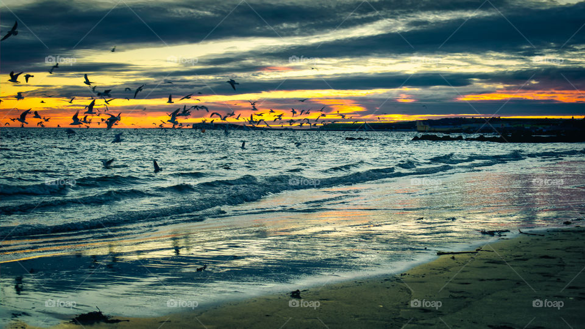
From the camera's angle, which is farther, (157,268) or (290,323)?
(157,268)

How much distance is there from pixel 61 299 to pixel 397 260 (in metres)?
5.63

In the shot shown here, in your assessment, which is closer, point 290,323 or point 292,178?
point 290,323

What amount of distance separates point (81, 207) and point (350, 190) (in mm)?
11439

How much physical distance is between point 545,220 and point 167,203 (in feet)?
41.6

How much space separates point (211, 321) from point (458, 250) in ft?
18.2

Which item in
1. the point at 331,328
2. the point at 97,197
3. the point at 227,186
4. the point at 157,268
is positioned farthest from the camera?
the point at 227,186

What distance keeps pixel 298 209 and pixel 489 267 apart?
27.4 feet

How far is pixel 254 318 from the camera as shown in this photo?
5.45 metres

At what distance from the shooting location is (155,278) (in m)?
7.31

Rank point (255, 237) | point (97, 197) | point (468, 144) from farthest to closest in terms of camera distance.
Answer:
point (468, 144), point (97, 197), point (255, 237)

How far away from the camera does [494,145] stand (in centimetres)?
6981

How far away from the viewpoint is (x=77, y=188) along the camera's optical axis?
2055cm

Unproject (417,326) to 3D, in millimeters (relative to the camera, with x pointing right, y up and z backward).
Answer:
(1454, -1885, -5035)

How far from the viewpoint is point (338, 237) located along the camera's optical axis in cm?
1034

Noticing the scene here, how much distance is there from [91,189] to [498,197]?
693 inches

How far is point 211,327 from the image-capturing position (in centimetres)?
519

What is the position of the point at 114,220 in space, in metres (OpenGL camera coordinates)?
(-5.41, -1.70, -13.22)

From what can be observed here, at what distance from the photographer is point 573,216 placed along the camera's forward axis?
39.9 feet

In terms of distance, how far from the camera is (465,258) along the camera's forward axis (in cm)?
802

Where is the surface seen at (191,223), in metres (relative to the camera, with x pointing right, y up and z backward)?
(-3.01, -1.75, -12.95)

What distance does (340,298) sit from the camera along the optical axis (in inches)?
240

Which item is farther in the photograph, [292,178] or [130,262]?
[292,178]
